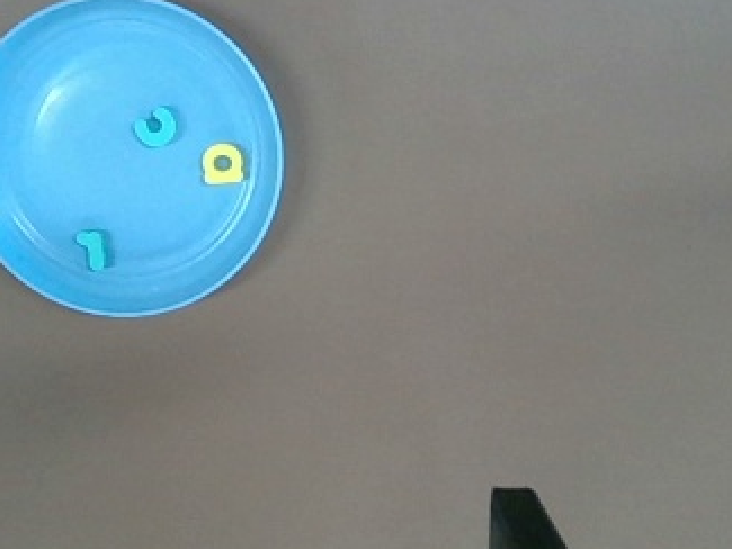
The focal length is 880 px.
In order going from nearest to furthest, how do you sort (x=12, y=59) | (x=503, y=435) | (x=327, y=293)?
1. (x=12, y=59)
2. (x=327, y=293)
3. (x=503, y=435)

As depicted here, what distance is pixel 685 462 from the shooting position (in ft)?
2.08

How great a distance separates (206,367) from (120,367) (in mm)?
57

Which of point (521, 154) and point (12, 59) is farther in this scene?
point (521, 154)

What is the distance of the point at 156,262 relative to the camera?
21.74 inches

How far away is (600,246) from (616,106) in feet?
0.30

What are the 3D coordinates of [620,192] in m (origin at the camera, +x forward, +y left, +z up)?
(0.575, -0.163, 0.054)

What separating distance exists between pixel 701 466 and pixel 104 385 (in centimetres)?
41.1

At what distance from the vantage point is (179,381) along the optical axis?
0.58 metres

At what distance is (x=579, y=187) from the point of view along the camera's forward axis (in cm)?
57.2

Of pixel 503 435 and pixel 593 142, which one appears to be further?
pixel 503 435

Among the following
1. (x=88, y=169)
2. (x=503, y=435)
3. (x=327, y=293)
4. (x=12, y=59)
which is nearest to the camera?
(x=12, y=59)

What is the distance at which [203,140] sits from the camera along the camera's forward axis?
0.54 m

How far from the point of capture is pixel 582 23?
54.3 cm

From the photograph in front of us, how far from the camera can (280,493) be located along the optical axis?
61.3 centimetres

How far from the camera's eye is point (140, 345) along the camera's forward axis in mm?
575

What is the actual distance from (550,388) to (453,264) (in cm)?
11.0

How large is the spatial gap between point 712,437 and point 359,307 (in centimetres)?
26.1

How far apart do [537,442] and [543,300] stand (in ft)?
0.33

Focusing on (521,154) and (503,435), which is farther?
(503,435)

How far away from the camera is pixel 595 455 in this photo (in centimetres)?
62.6

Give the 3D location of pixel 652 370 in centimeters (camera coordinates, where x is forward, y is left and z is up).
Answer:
(61.2, -19.0, -6.3)

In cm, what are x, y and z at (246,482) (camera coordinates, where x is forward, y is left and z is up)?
(60.8, 8.3, -14.1)
